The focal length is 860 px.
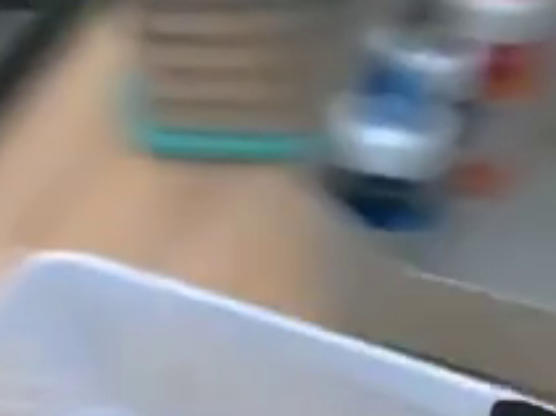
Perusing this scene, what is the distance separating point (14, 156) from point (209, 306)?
0.21m

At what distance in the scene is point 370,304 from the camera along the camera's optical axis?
326 millimetres

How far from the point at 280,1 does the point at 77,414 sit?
0.622 ft

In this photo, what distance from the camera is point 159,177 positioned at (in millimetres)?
414

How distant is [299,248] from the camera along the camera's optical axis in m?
0.38

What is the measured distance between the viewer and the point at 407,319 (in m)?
0.32

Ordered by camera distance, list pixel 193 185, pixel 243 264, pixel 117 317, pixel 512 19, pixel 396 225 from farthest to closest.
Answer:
pixel 193 185
pixel 243 264
pixel 512 19
pixel 396 225
pixel 117 317

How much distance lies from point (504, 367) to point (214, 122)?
0.17m

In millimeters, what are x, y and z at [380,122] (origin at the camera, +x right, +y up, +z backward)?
(32, 27, -287)

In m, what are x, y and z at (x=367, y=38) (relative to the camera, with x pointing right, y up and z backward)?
(0.031, 0.060, -0.321)

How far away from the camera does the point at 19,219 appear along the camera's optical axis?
399 mm

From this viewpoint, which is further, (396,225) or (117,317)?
(396,225)

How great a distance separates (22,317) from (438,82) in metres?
0.16

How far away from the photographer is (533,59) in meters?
0.38

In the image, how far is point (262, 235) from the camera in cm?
38.6

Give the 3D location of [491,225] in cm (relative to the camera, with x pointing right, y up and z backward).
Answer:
(8.9, -0.8, -38.1)

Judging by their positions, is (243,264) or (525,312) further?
(243,264)

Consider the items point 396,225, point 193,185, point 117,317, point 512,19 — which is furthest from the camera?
point 193,185

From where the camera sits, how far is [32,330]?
0.936 feet

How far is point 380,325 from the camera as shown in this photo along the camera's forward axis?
1.097ft

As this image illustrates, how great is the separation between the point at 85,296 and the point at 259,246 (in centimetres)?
12.0

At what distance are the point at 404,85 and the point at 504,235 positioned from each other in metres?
0.12

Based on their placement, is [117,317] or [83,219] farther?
[83,219]
